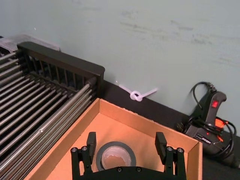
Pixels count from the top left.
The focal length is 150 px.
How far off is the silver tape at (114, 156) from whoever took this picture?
about 24.8 cm
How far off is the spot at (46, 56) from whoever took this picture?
about 30.7 cm
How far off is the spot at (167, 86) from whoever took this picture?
about 32.7 cm
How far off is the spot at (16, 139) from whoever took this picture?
about 23.5 cm
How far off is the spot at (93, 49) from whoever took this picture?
about 37.5 cm
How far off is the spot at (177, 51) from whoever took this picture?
about 27.6 cm
